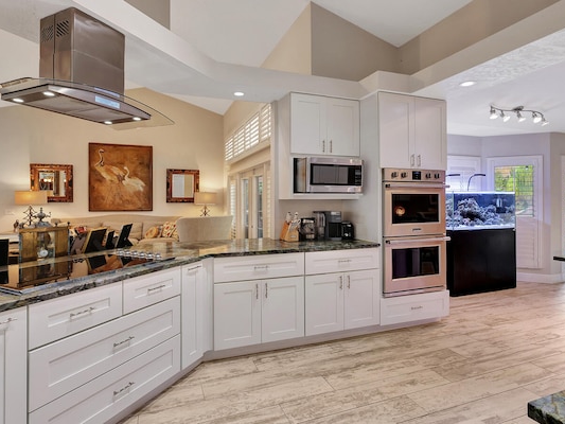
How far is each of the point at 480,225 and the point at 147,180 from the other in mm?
6401

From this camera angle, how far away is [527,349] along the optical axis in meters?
3.00

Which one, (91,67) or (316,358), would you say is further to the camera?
(316,358)

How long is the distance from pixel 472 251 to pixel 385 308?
7.59 feet

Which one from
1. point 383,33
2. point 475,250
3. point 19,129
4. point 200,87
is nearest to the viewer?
point 200,87

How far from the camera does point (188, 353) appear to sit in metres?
2.50

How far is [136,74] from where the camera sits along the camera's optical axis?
2.88 m

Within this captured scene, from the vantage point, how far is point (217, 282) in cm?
275

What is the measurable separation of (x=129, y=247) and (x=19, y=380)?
1603mm

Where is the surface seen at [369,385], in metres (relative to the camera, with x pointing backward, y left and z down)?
(-2.42, -0.62, 1.23)

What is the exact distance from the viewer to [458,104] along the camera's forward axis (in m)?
4.30

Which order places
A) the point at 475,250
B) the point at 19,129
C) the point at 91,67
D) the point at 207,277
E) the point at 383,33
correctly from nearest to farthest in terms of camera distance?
the point at 91,67 < the point at 207,277 < the point at 383,33 < the point at 475,250 < the point at 19,129

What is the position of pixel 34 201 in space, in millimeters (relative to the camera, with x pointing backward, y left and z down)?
(-6398, 4667, -189)

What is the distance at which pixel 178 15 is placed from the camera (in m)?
3.97

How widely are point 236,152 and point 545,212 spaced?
5329mm

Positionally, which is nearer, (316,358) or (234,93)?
(316,358)

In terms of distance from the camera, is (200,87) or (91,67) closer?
(91,67)

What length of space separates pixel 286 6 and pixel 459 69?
1.95 meters

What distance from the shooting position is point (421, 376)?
8.27 feet

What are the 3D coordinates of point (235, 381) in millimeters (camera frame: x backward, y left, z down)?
(-2492, 342, 1237)

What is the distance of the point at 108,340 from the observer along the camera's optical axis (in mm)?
1886

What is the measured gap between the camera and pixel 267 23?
4043mm

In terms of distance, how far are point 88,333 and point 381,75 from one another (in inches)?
123
